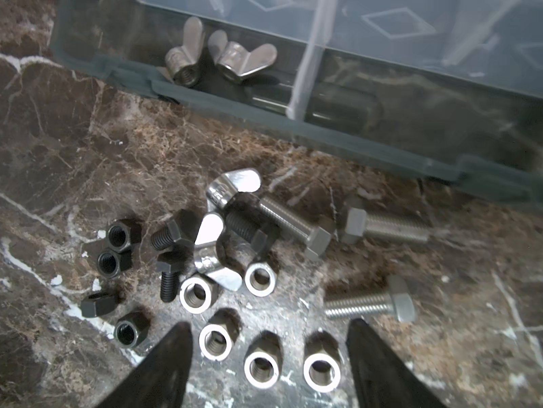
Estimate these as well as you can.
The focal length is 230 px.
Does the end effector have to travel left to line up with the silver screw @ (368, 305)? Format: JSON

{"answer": false}

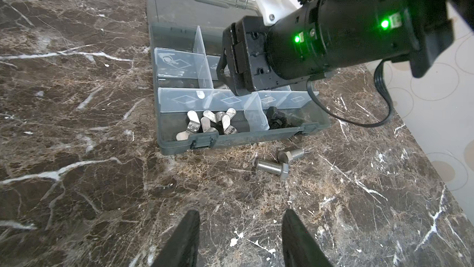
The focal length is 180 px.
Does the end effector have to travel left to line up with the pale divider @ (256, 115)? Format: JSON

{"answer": false}

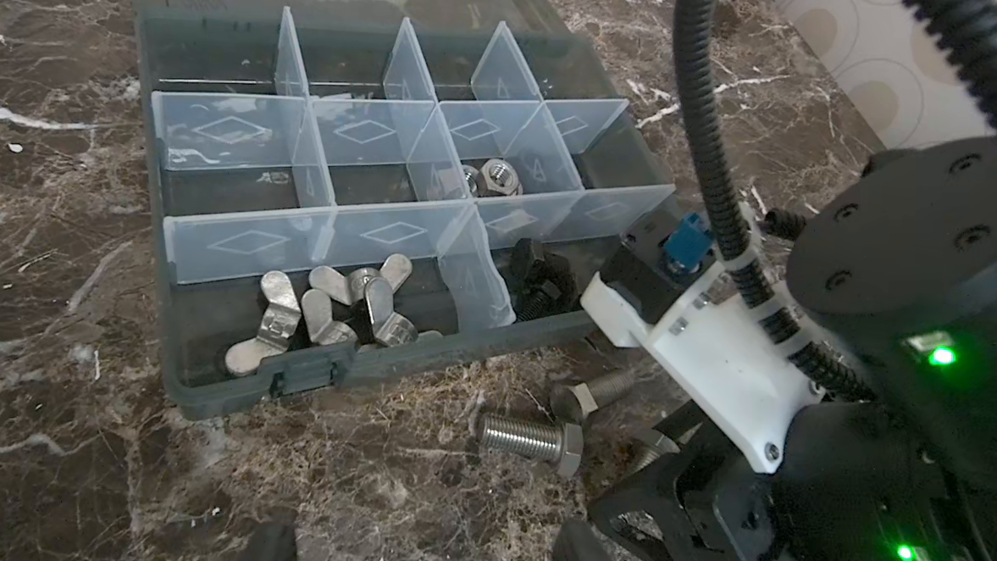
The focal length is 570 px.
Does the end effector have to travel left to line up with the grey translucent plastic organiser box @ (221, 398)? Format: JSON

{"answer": true}

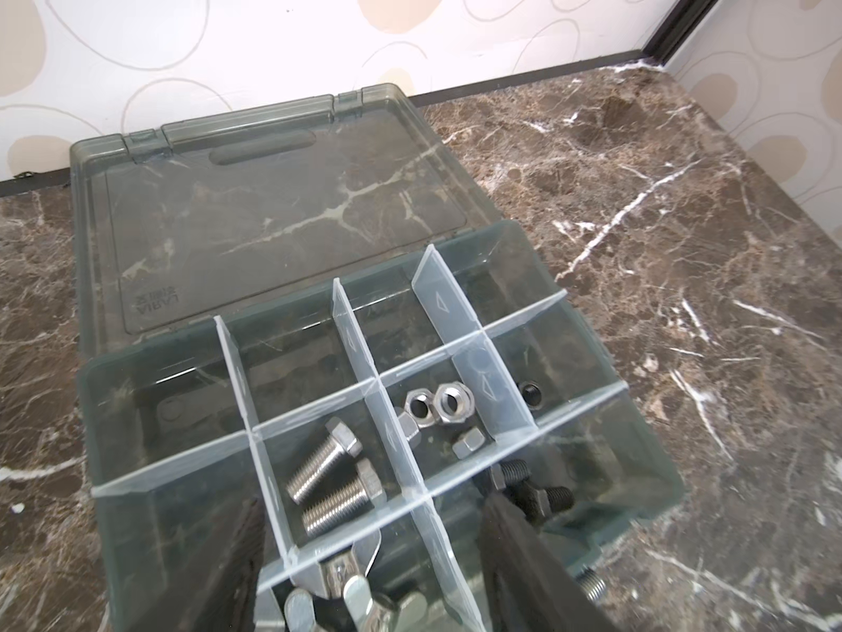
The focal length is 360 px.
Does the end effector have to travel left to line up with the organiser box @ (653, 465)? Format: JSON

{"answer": false}

